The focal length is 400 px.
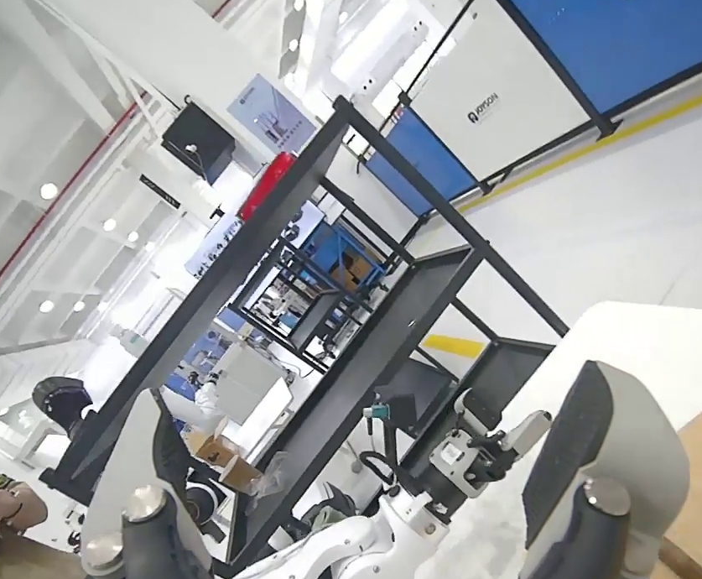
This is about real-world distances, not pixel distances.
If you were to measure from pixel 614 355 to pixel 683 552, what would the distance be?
37.6 centimetres

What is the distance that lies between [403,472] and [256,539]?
462mm

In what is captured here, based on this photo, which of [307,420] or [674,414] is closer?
[674,414]

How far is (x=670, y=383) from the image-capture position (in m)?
0.401

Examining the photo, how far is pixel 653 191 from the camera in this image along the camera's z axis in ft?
5.433

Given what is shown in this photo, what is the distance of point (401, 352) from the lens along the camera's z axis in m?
0.735

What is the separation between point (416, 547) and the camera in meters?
0.351

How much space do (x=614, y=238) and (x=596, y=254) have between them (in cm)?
9.7

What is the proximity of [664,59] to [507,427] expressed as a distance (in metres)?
2.180

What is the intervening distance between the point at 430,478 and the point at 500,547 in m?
0.157

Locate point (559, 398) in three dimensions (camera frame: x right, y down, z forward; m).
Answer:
(0.282, 0.154, 0.521)

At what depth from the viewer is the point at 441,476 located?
0.380m

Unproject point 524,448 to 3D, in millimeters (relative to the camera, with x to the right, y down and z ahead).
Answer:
(159, 152, 351)

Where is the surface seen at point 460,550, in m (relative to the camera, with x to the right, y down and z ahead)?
(0.137, 0.345, 0.475)

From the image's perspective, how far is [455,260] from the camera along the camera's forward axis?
819 mm

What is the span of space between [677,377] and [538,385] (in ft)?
0.653

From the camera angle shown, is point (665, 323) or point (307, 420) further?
point (307, 420)

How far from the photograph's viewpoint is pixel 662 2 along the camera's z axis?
169.3 cm

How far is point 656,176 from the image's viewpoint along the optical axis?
1.716 meters

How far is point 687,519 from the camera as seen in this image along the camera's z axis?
0.173 metres
